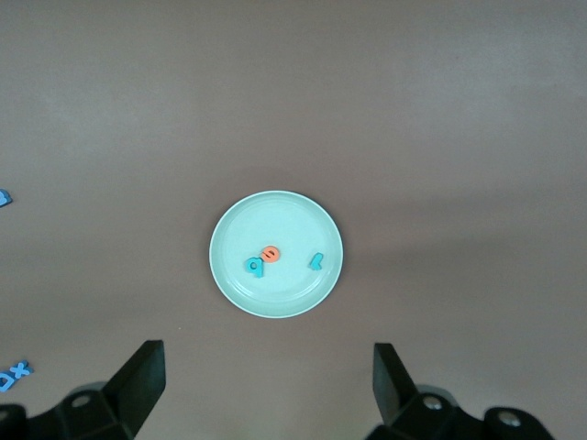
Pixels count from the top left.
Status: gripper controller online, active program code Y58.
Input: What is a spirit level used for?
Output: A spirit level is used to check whether a surface is perfectly horizontal or vertical.
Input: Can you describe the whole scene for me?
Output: A round, pale turquoise plate sits on a plain greyish surface with a few small colourful letter-shaped pieces on it. More blue pieces lie near the left edge of the view. Two dark gripper fingers reach in from the bottom.
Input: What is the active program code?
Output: The active program code is Y58.
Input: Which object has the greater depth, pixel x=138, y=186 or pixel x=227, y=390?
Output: Pixel x=227, y=390.
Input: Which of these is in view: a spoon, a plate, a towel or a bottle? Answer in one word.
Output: Plate
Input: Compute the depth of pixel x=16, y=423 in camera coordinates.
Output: ~9.6 centimeters.
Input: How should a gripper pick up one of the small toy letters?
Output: Close the fingers gently on its opposite edges, since it is small and could easily slip away.
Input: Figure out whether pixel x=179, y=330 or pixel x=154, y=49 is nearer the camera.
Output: Pixel x=154, y=49.
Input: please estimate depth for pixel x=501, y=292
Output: ~58.5 centimeters.
